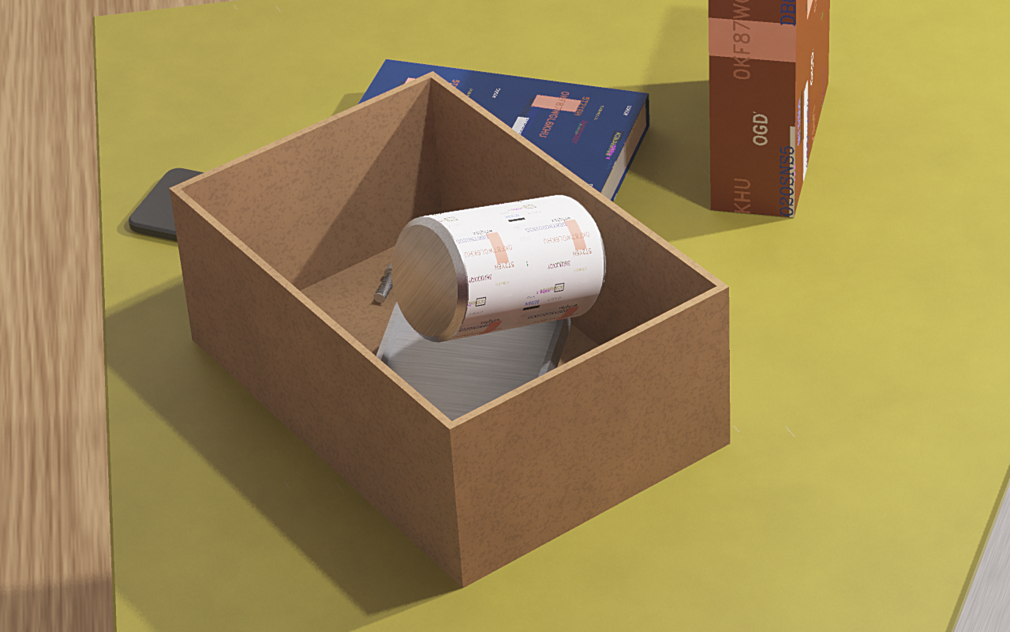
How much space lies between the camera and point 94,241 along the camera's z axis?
126.55 inches

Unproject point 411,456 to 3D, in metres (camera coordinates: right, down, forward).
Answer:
(-0.053, 0.080, 1.685)

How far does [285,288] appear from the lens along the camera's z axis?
1737mm

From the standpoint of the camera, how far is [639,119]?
2038 millimetres

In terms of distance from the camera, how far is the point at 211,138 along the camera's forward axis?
2077 mm

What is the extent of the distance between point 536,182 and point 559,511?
23.4 cm

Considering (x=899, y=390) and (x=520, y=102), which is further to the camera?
(x=520, y=102)

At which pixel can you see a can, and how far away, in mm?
(498,268), 1705 mm

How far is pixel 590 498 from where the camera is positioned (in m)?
1.732

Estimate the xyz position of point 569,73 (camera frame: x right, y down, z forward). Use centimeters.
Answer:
(4.6, -17.5, 211.9)

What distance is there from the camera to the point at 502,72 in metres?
2.125

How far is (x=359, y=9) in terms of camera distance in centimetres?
220.1

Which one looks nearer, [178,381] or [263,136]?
[178,381]

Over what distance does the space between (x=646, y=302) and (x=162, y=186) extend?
401 mm

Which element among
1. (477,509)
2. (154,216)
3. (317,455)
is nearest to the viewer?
(477,509)

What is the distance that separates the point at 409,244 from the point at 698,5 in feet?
1.746

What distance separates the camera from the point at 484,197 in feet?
6.274

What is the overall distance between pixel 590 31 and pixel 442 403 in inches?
18.12
